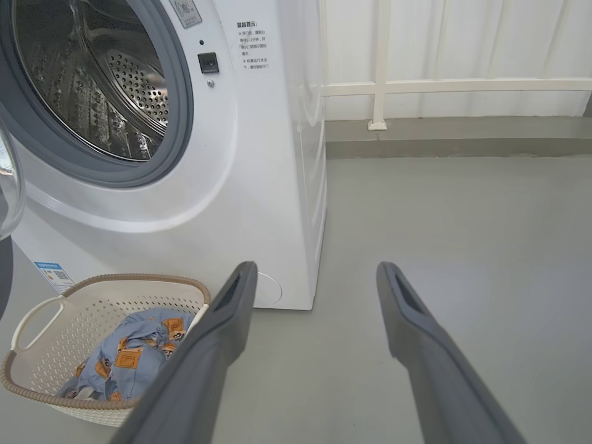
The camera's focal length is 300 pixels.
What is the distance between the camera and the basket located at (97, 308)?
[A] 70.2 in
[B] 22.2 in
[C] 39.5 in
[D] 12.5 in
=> [B]
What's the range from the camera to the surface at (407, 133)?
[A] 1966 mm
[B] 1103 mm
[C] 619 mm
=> [B]
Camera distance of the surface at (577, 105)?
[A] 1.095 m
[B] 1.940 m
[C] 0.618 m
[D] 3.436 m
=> [A]
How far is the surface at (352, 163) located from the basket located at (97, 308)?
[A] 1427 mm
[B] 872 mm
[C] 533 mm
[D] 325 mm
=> [B]
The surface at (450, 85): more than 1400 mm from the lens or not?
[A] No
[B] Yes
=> [A]
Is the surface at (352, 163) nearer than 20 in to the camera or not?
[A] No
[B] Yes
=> [A]
